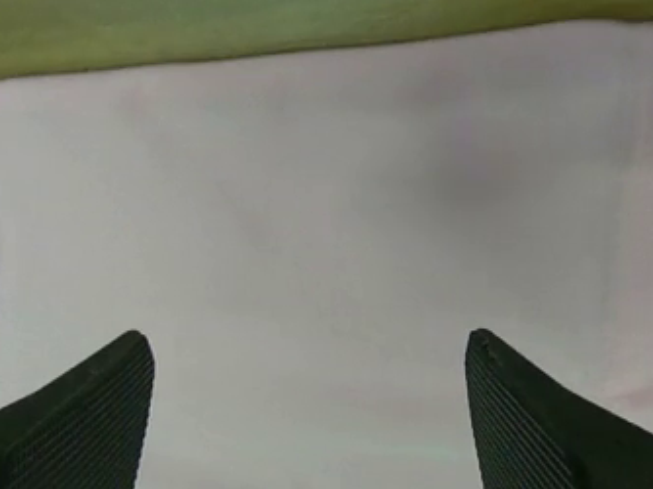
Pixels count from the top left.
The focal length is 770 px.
Relative to my fingertips, how far to the side is the cloth at pixel x=294, y=184, in cm?
left: 0.5 cm
How far past the fingertips, in the pointing direction, is the cloth at pixel x=294, y=184?
A. 11.4 cm B. 31.8 cm C. 6.8 cm D. 19.1 cm
C
